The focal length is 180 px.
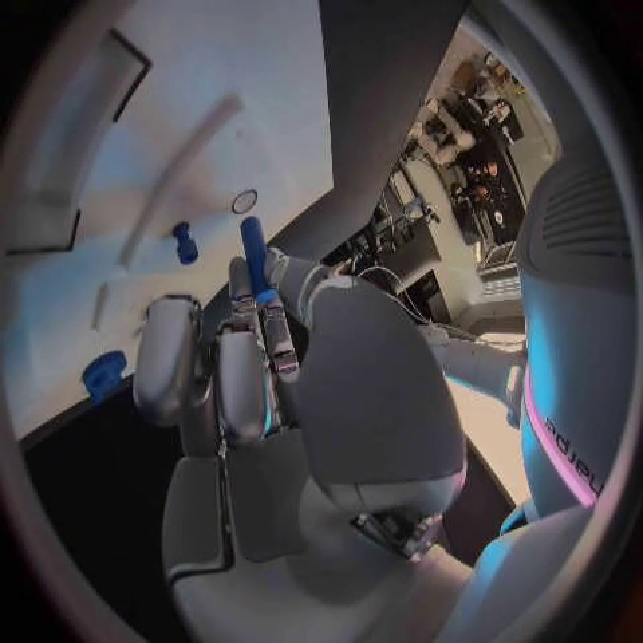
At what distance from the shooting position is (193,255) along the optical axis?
0.309 feet

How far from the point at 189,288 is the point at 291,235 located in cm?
15.6

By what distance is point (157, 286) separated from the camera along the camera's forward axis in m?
0.12

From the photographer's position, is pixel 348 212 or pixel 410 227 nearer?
pixel 348 212

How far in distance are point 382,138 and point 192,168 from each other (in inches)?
7.94

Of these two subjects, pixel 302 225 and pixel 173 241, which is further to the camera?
pixel 302 225

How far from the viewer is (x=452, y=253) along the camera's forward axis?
7.460ft

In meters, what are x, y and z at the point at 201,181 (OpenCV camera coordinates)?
(-0.066, -0.064, 0.079)

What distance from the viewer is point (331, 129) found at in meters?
0.11

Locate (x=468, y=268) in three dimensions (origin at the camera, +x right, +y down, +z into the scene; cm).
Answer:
(243.3, -68.1, 223.5)

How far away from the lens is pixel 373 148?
171mm

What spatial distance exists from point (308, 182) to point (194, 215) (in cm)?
11.5

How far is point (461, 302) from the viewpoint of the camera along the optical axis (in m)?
2.36

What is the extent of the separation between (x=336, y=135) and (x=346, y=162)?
0.175 feet

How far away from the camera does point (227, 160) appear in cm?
8.1

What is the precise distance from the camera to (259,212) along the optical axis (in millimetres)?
150
